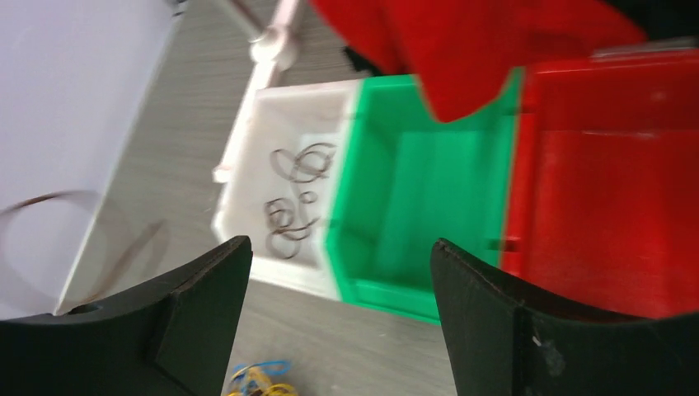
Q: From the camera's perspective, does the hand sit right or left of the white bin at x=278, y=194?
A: Right
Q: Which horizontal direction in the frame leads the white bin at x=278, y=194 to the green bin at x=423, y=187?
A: Right
